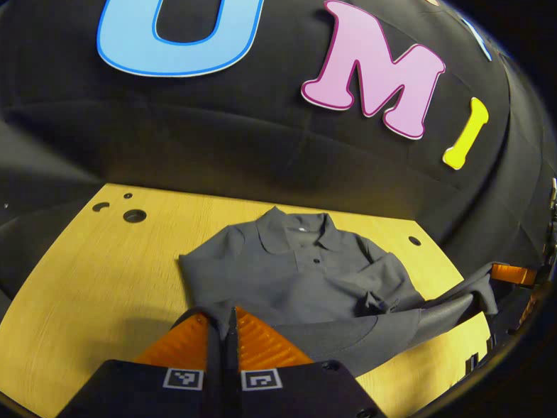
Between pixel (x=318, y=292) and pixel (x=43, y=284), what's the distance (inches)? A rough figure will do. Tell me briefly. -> Pixel (x=43, y=284) lies at a distance from pixel (x=318, y=292) of about 18 in.
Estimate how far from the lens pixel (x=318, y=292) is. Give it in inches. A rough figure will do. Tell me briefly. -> The camera is separated from pixel (x=318, y=292) by 14 in.
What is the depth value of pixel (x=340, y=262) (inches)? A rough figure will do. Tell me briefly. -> Pixel (x=340, y=262) is at a depth of 19 in.
